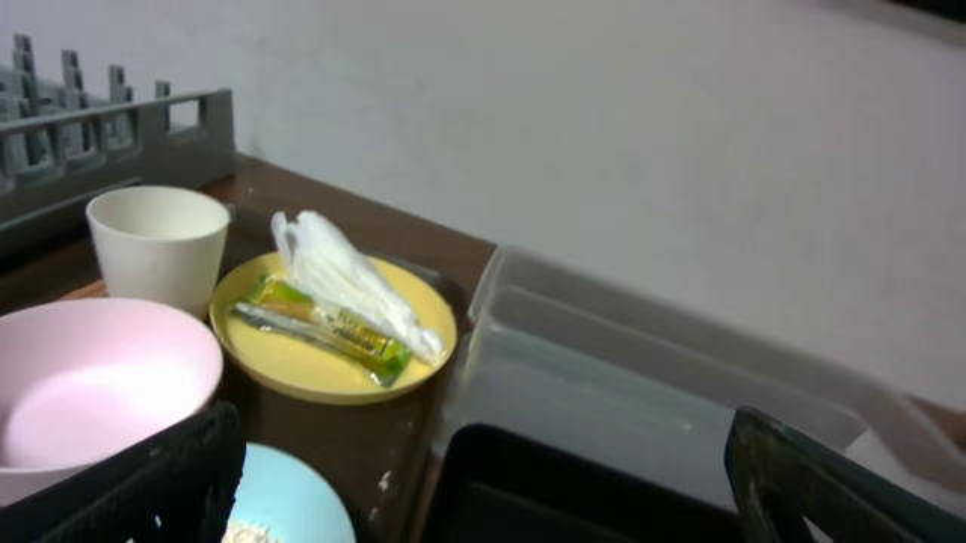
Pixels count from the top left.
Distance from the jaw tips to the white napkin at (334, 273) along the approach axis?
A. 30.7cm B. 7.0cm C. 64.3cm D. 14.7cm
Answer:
A
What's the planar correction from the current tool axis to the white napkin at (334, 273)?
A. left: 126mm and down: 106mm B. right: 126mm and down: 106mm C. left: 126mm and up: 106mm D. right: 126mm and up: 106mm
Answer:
A
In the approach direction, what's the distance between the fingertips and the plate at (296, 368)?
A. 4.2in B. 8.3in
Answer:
B
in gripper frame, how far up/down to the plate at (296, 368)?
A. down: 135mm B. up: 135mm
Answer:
A
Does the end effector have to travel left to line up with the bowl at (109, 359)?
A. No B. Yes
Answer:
B
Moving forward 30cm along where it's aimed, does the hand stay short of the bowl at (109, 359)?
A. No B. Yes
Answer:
A
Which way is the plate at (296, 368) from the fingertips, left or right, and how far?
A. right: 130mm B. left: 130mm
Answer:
B
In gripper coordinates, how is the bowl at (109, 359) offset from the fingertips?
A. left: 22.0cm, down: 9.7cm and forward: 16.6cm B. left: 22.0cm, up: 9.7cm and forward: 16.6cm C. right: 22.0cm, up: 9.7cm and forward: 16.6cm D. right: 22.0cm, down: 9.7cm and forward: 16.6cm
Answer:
A
